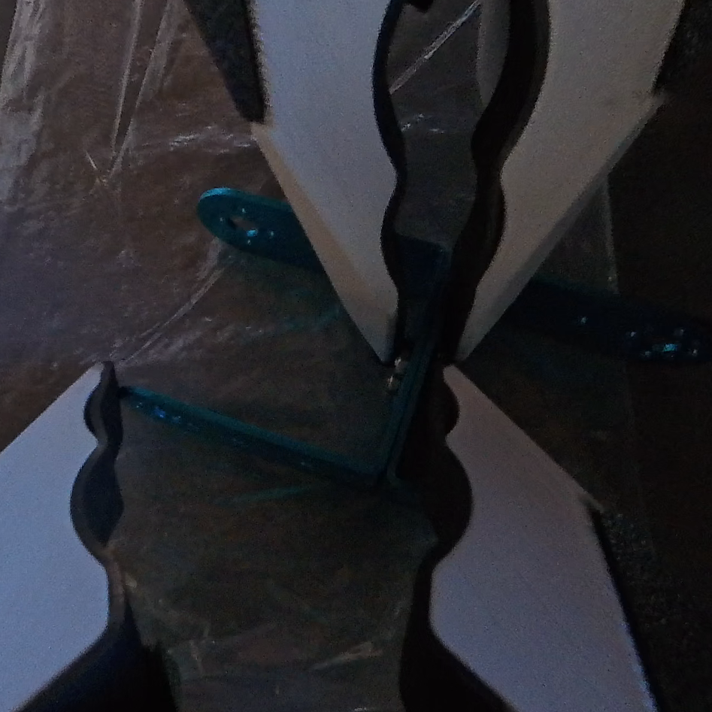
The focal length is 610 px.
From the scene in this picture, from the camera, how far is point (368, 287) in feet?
0.411

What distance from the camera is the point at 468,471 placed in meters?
0.100

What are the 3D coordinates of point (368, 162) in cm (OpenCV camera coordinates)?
(0.1, -3.2, 10.9)

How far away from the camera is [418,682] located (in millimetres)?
72

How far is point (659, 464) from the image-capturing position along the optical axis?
0.517ft

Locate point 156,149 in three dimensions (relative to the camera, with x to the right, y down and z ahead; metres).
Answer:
(-0.060, -0.059, 0.179)

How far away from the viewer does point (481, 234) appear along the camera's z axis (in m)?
0.124

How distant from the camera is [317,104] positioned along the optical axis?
103 mm

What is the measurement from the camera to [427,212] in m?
0.178

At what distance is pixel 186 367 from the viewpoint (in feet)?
0.512

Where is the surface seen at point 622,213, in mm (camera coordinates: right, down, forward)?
(70, -37, 182)

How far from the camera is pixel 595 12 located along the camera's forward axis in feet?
0.320
